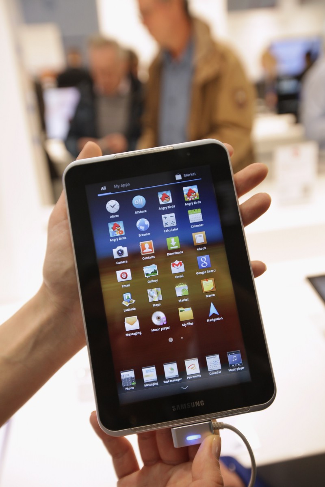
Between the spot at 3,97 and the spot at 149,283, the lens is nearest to the spot at 149,283.
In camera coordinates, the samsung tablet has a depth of 40.8 centimetres.
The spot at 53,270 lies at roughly 43.6 centimetres from the camera.
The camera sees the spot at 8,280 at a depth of 59.9 centimetres.
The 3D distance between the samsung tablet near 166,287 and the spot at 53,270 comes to 8.9 centimetres.
